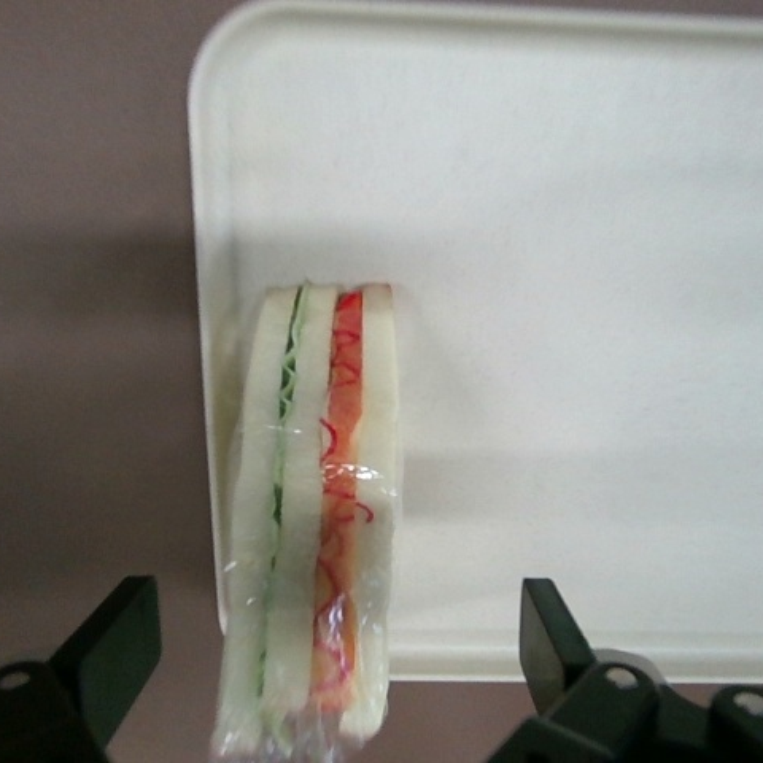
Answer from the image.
[request] For a straight-on approach to the sandwich near [315, 526], what lateral and vertical repositioning does the gripper need first (centimetres)? Leave out the unit. Positive means right and down.
[reply] -1.0, -1.0
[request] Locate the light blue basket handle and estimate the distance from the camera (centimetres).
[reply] No light blue basket handle in view.
